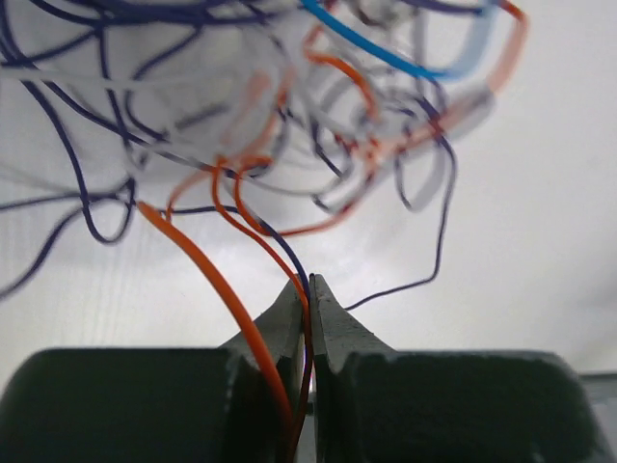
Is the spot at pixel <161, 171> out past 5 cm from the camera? Yes.
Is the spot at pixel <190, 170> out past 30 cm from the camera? No.
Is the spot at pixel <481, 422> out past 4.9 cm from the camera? No.
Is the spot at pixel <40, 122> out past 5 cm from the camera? Yes.
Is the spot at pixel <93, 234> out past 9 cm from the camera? Yes.
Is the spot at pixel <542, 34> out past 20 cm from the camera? No.
